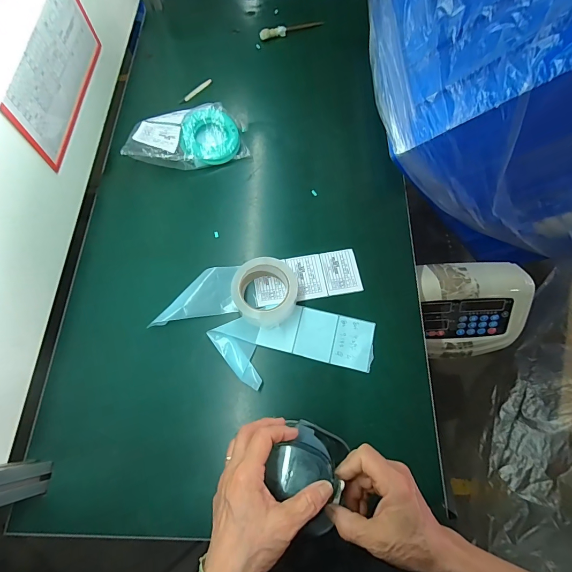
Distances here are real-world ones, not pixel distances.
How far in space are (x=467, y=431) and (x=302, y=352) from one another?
94.1cm

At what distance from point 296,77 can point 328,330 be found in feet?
2.023

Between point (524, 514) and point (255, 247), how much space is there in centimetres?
64.6

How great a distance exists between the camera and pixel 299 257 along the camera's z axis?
0.601m

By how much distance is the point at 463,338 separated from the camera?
64.2cm

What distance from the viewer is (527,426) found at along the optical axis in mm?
629

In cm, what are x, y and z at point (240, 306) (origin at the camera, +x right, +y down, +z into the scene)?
(-7.2, 3.2, 53.6)

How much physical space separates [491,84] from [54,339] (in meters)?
0.779

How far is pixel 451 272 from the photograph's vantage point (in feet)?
2.032

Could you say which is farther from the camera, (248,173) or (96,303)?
(248,173)

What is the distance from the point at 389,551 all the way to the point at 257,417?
0.256 meters

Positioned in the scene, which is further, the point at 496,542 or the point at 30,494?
the point at 496,542

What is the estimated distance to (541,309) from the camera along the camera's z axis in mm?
727

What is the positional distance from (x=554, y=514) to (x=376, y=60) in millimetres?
858

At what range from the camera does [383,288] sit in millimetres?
583

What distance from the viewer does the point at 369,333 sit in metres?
0.554

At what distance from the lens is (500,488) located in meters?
0.606

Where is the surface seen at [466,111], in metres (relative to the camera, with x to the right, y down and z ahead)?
(0.279, -0.269, 0.522)

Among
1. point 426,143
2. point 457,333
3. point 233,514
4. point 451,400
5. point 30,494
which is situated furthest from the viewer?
point 451,400

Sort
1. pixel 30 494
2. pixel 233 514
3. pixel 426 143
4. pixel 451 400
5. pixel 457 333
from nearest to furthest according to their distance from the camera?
pixel 233 514 → pixel 30 494 → pixel 426 143 → pixel 457 333 → pixel 451 400

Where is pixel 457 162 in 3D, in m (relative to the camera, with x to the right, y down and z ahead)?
(0.298, -0.215, 0.588)

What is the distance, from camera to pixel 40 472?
450mm
